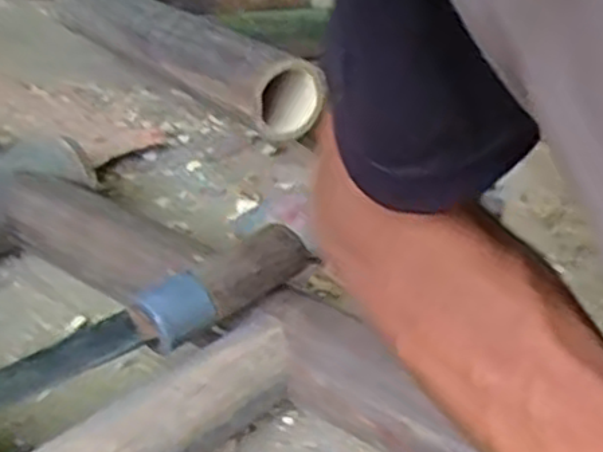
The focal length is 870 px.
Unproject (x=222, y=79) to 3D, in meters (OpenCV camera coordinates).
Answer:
(-0.067, -0.125, 0.749)

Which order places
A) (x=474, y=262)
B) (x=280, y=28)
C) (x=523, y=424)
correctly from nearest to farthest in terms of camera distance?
(x=523, y=424) → (x=474, y=262) → (x=280, y=28)

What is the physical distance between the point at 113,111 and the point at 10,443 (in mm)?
485

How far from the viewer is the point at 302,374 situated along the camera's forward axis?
1.619ft

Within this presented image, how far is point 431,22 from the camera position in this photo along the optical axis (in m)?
0.234

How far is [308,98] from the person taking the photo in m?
0.757

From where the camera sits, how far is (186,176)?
2.751ft

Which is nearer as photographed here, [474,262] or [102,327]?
[474,262]

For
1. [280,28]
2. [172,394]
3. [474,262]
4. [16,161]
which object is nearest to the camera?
[474,262]

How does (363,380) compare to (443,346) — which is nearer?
(443,346)

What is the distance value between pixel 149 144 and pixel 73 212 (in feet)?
0.791

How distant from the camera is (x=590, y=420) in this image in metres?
0.247

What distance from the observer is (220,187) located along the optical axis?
81.9 cm

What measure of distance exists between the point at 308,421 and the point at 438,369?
0.915 ft

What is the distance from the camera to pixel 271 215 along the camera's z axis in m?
0.699

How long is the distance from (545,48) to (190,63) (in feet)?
2.127

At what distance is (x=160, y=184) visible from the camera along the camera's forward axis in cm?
82.9

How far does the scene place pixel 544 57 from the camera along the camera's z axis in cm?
16.2

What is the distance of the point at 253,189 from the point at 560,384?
22.17 inches

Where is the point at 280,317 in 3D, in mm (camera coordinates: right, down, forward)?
(-13, 55, 523)

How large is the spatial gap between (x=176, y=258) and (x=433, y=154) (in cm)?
35.6

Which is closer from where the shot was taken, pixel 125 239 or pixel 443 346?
pixel 443 346

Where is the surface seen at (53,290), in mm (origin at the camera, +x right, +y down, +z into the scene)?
(-193, 50, 695)
